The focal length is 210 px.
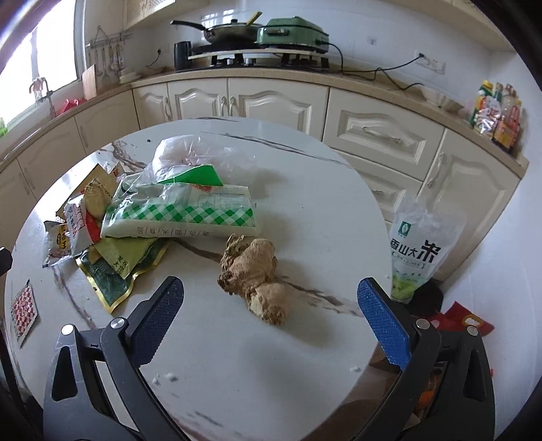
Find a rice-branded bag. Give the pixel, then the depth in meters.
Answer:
(420, 247), 0.638 meters

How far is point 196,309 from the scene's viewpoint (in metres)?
0.132

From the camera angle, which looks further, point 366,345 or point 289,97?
point 289,97

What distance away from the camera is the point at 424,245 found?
62.6 cm

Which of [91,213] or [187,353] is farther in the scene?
[91,213]

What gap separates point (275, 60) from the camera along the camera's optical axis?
0.861 meters

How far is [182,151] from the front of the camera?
0.217 meters

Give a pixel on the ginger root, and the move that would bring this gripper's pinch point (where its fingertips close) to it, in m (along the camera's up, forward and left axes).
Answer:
(254, 275), offset (0.000, 0.001, 0.011)

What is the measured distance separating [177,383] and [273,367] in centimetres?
6.3

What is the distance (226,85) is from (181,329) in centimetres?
86.5

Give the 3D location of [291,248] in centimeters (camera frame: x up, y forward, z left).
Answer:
(-2.5, 17.3, -1.8)

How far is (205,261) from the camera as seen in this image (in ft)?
0.530

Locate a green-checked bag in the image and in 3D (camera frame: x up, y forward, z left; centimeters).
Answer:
(183, 213), at (0.4, 15.9, 6.9)

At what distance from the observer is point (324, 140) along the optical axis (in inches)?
27.52

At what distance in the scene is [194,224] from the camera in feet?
0.518

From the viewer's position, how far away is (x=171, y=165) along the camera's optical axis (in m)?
0.204

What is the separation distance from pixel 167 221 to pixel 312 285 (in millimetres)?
123

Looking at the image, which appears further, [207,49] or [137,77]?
[137,77]

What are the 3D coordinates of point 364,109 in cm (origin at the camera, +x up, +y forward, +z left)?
(35.0, 55.8, -30.6)

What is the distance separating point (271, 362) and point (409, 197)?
2.520ft

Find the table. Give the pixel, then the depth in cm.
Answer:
(305,176), 25.4 cm
